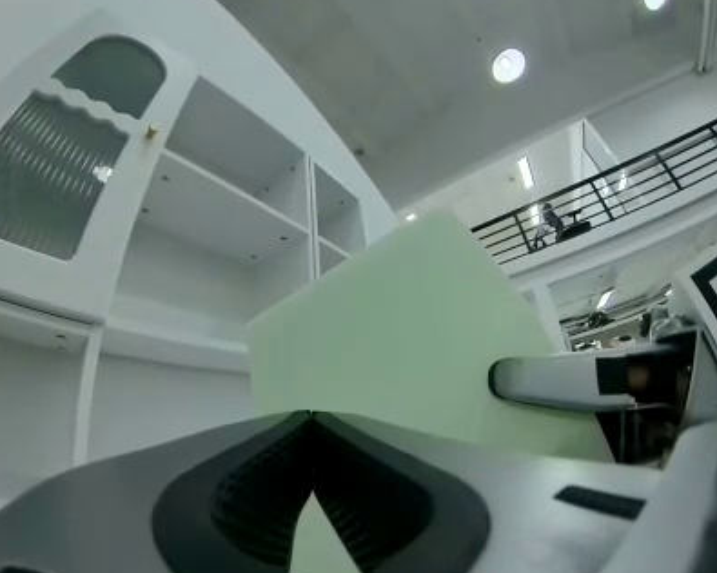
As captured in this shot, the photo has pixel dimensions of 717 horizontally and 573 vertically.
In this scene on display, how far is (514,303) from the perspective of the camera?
0.182 meters

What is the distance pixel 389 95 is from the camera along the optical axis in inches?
180.03

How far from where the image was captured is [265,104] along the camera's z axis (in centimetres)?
118.5

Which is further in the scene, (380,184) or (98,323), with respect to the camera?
(380,184)

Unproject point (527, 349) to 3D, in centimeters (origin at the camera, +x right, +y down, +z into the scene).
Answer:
(10.7, 3.9, 16.2)

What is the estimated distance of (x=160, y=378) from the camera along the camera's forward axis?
1.538 ft

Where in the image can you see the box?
(405, 341)

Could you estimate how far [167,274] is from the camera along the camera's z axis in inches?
21.07

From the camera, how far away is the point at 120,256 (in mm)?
272

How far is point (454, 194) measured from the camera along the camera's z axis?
5.779m

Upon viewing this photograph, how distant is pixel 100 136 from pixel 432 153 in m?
6.085

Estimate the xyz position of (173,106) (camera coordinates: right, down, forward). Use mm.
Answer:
(-348, -356, 395)

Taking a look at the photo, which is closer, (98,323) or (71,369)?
(98,323)

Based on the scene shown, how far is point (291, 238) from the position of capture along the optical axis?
0.674 meters

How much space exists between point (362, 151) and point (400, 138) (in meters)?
0.875

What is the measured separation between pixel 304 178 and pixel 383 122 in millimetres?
5379

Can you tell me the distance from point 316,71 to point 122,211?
5.155m

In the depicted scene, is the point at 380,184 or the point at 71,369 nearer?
the point at 71,369
